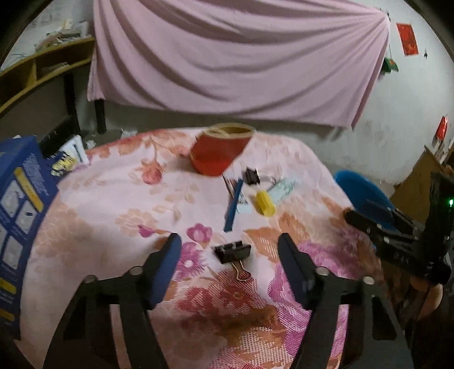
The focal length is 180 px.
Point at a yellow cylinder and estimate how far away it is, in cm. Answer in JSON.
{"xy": [265, 203], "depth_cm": 18.3}
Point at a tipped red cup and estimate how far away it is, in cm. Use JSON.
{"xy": [218, 150], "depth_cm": 17.5}
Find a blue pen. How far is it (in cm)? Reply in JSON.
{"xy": [233, 205], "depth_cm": 17.7}
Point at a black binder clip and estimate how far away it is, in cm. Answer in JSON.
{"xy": [233, 252], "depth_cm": 12.7}
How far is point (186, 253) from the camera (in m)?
0.124
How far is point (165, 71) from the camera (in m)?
0.716
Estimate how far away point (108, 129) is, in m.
1.013
